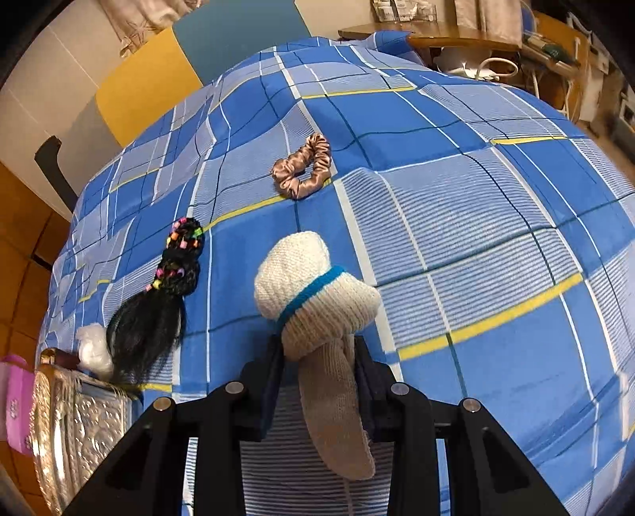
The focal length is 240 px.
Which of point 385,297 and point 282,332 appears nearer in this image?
point 282,332

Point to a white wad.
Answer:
(93, 349)

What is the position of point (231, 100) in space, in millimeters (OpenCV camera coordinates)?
(-148, -313, 330)

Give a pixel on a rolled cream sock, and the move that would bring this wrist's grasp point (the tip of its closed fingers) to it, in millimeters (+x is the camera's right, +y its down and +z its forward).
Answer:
(317, 285), offset (0, -33, -30)

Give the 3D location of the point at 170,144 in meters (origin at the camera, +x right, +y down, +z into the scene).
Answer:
(-0.361, -0.331, 0.461)

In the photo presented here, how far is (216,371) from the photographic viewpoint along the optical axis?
0.16 m

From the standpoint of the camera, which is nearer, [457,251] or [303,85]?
[457,251]

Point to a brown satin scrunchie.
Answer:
(303, 166)

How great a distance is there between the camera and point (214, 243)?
222 mm

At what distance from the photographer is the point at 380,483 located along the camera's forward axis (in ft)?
0.32

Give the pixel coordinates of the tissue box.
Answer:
(75, 428)

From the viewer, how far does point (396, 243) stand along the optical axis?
165 mm

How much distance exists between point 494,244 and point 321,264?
0.428ft

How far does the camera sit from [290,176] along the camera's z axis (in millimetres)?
208

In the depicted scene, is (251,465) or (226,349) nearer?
(251,465)

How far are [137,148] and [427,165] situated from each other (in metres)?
0.71

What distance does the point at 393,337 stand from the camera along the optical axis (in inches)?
5.49

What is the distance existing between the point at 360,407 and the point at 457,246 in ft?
0.41

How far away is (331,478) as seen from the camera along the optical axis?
10.8cm

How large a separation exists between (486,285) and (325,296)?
112mm

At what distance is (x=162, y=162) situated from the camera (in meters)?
0.44
